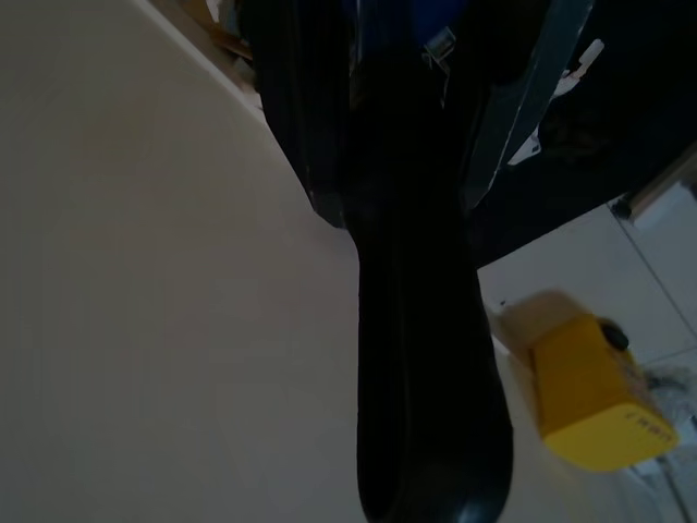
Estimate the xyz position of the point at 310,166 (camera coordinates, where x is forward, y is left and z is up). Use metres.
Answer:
(0.073, 0.006, 0.015)

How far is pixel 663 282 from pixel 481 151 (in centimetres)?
95.2

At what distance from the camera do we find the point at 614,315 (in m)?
0.89

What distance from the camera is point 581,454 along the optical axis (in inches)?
33.25

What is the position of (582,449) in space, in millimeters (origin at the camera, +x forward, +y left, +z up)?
(838, -444, -368)

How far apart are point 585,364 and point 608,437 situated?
13.4 centimetres

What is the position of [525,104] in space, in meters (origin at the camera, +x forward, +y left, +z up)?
(0.065, -0.026, 0.023)

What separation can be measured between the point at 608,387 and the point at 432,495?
89.9 centimetres

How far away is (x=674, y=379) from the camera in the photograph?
0.93 meters

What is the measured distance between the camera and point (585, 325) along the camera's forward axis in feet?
2.98

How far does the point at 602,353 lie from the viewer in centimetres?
83.8

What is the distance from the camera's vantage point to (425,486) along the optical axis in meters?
0.06

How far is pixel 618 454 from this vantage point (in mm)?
832

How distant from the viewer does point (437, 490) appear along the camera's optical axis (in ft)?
0.20

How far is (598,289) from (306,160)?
94.2 cm

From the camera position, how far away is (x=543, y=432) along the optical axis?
841 millimetres
